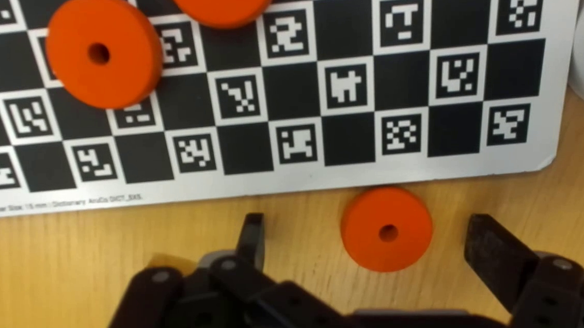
Q: Is it the case that the point at (x=52, y=272) is closer to the camera than the point at (x=482, y=164)? Reply YES or NO.
A: NO.
Q: Can you tell me whether the point at (x=481, y=15) or the point at (x=131, y=287) is closer to the camera?
A: It's the point at (x=131, y=287).
Q: What's the distance to the point at (x=109, y=50) from the camera position?
A: It's about 12.8 centimetres away.
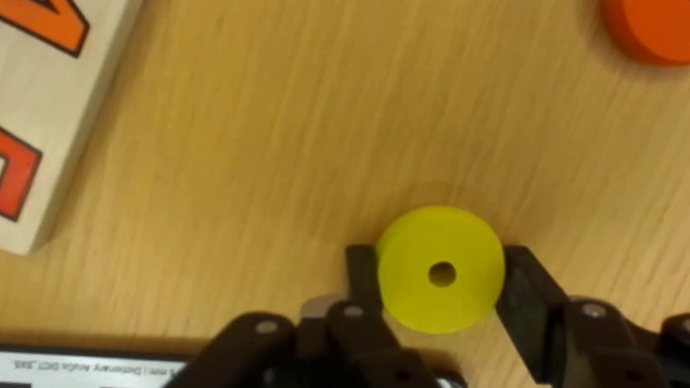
Q: What's the distance to the point at (x=380, y=103) from the camera position?
A: It's about 15.9 centimetres away.
